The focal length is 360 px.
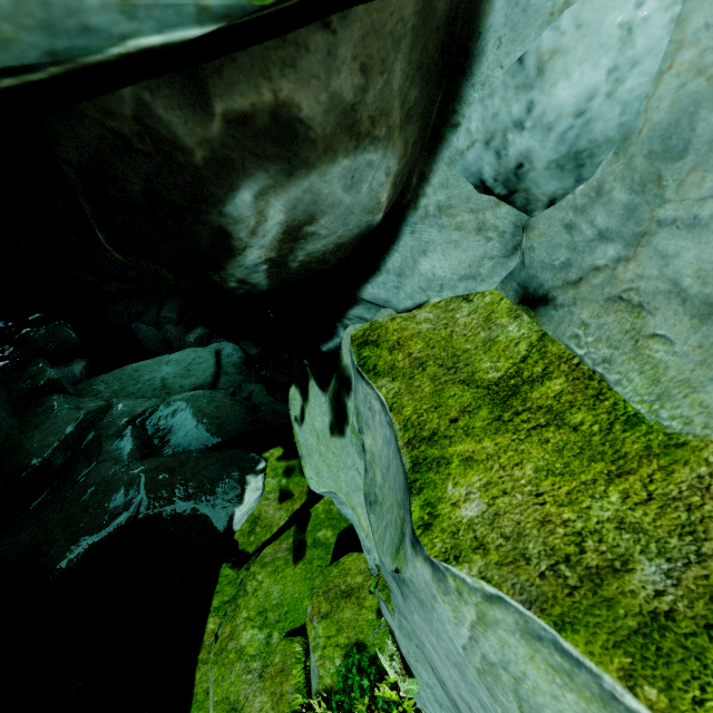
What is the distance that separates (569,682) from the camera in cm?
65

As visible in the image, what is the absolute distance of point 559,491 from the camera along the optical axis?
0.86 meters

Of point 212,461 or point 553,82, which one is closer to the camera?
point 553,82

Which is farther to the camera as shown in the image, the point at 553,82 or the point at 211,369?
the point at 211,369

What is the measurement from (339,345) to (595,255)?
1.87m

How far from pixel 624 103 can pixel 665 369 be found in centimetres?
62

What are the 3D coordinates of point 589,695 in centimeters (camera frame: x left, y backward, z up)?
(-41, -62, -59)

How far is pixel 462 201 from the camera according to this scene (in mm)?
1181

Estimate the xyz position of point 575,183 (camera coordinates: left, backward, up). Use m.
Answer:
(-0.59, -0.96, 0.47)

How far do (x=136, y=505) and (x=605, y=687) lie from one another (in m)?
9.28

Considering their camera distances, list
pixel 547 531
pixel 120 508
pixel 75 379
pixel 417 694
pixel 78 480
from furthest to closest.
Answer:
pixel 75 379
pixel 78 480
pixel 120 508
pixel 417 694
pixel 547 531

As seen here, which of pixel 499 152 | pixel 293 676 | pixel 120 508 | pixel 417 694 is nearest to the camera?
pixel 499 152

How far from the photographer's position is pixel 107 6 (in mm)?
376

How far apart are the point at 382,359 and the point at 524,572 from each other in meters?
0.84

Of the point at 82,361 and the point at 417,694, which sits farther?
the point at 82,361

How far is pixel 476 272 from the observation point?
1394mm

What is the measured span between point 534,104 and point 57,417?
1401 centimetres

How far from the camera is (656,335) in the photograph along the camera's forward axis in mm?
887

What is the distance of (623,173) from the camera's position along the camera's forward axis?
87 cm

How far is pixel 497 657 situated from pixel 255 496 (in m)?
7.36

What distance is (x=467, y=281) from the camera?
4.76 ft

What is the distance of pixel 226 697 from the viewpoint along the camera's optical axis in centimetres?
478

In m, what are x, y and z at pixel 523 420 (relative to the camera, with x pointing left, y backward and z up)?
(-0.48, -1.03, -0.19)
